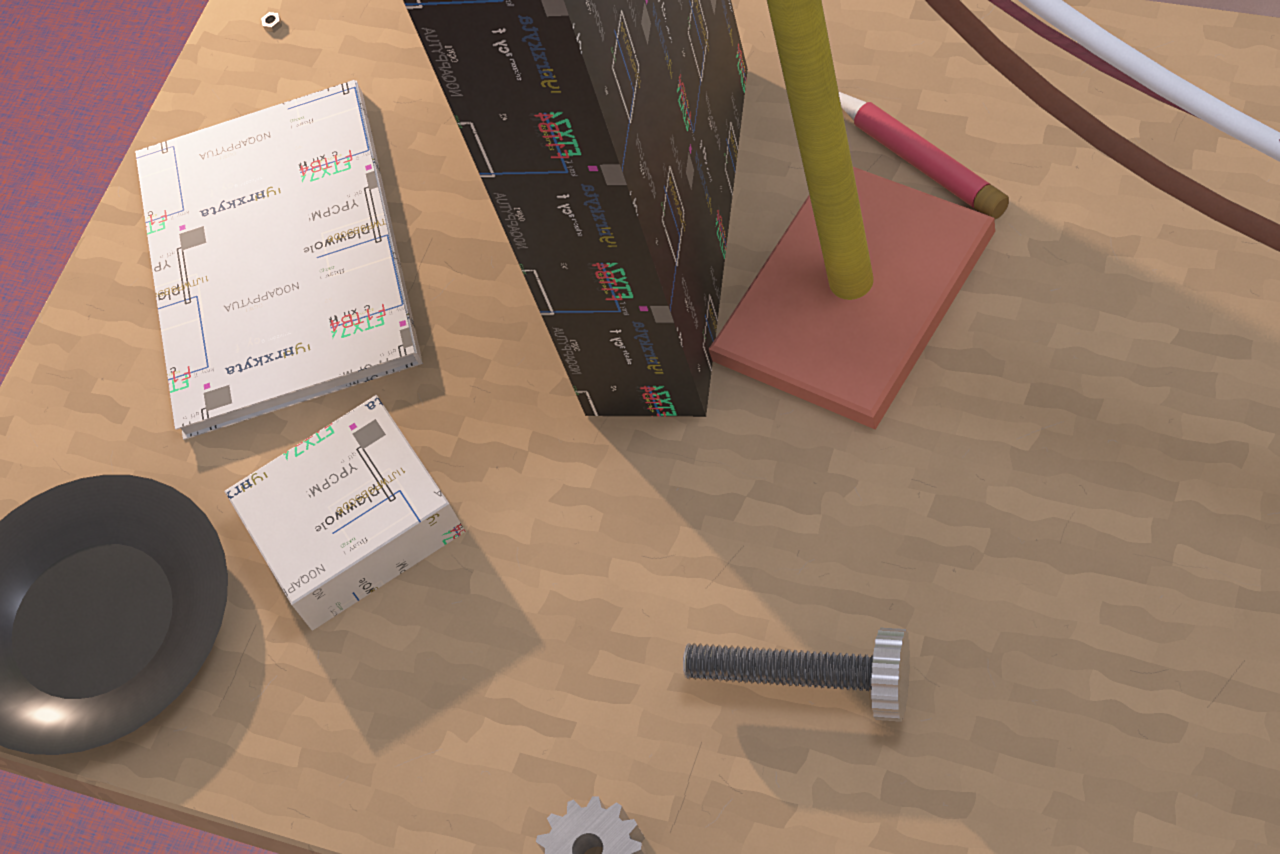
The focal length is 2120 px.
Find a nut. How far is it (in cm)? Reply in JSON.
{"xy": [269, 19], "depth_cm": 116.8}
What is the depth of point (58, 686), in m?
0.981
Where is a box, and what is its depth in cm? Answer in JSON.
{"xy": [344, 512], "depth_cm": 96.7}
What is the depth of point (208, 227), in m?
1.091
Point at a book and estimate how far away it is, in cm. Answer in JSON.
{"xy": [274, 260], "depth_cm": 107.2}
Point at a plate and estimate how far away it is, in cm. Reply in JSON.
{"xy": [103, 610], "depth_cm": 99.7}
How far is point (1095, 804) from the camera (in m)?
0.861
